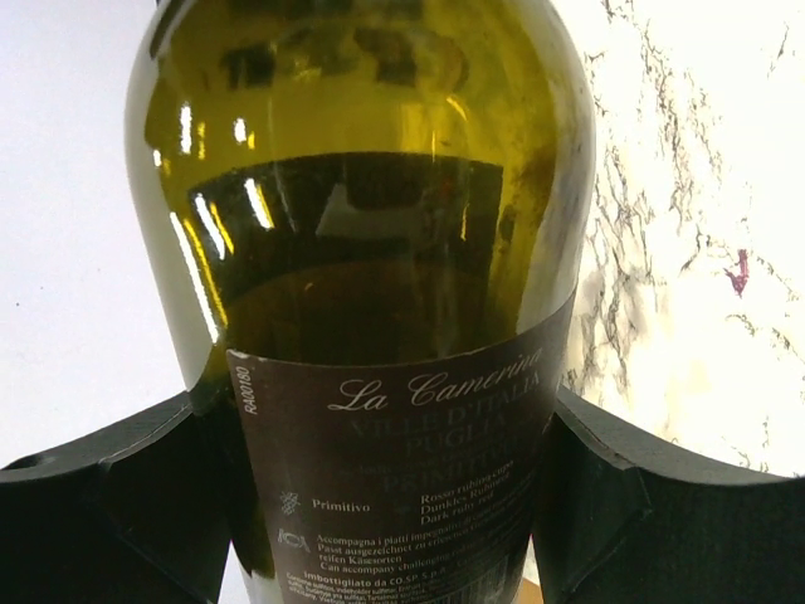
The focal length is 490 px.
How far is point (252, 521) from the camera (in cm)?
8.3
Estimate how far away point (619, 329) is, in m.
0.374
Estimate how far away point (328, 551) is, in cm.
7.8
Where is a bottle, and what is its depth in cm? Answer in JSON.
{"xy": [361, 173], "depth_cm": 5.7}
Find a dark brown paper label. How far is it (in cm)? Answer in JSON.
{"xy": [395, 471], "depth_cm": 7.0}
